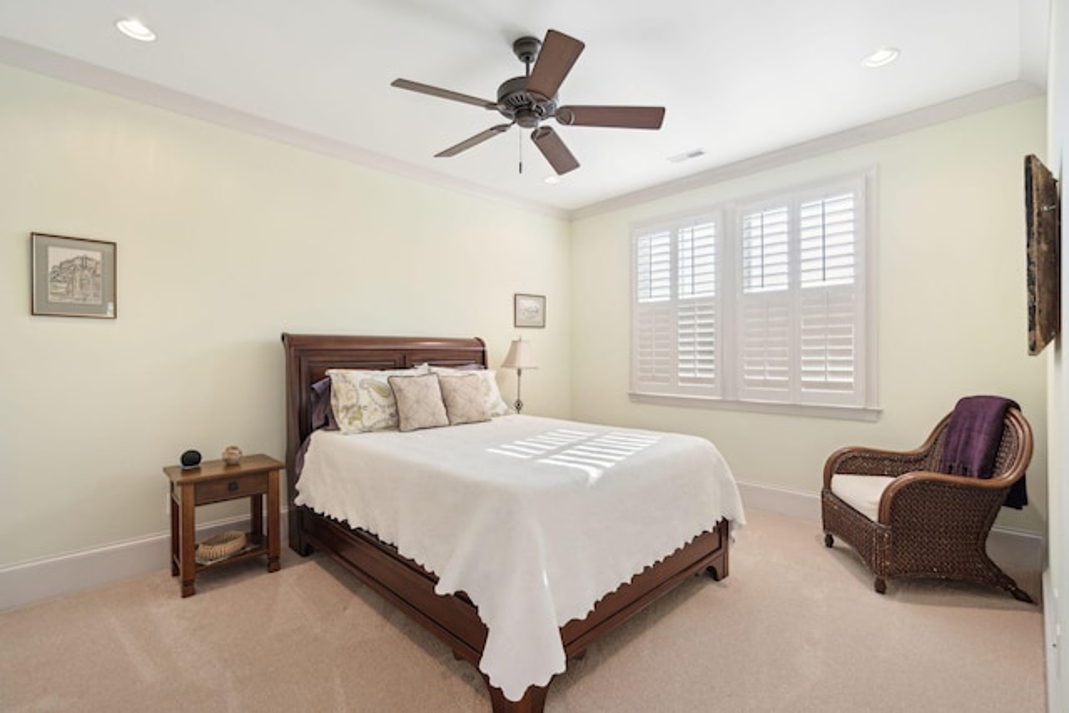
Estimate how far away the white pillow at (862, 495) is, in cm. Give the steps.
Endpoints: (830, 480), (895, 480)
True size: about 38.3 cm
Size in the image = 895 - 830 = 65 px
Focal length: about 490 px
Distance from the camera = focal length * true size / size in the image = 490 * 38.3 / 65 = 288.7 cm
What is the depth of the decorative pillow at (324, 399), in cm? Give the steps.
Endpoints: (323, 376), (330, 429)
True size: about 35.9 cm
Size in the image = sqrt((330 - 323)^2 + (429 - 376)^2) = 53 px
Distance from the camera = focal length * true size / size in the image = 490 * 35.9 / 53 = 331.9 cm
